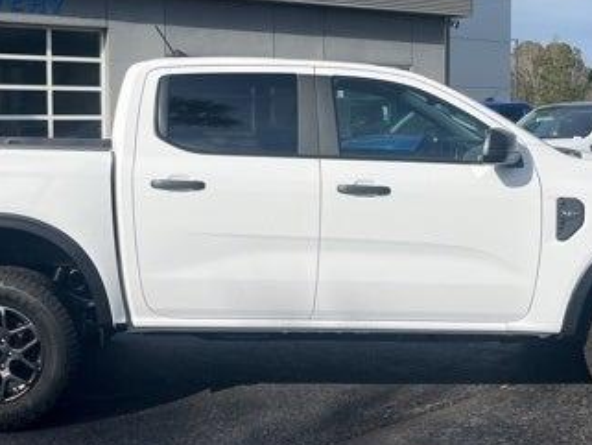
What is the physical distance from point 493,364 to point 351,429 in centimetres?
154

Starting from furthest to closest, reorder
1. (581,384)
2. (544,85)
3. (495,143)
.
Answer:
(544,85) → (581,384) → (495,143)

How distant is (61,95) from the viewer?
19.7 metres

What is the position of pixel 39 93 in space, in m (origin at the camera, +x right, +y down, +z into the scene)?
(-4.87, -2.46, 19.48)

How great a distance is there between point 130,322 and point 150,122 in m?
1.03

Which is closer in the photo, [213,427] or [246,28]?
[213,427]

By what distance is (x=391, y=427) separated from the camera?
17.5 feet

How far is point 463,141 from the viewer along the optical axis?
5.35 meters

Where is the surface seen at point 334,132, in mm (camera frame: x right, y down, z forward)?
(203, -472, 5331)

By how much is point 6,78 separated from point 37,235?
1467 cm

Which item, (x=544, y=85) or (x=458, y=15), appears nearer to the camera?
(x=458, y=15)

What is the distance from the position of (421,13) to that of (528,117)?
9.88m

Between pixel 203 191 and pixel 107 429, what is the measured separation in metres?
1.32

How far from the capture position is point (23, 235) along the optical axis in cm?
535

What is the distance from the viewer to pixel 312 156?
5282mm

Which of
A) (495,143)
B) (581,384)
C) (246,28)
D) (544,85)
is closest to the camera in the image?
(495,143)

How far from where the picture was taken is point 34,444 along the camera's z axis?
5181mm

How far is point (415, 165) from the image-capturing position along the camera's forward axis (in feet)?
17.2

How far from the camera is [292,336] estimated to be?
5413 millimetres

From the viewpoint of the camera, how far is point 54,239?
204 inches

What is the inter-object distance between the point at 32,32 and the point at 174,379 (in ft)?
47.4

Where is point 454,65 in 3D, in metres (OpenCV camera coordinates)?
(4.33, -4.27, 27.64)

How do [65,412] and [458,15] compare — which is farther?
[458,15]
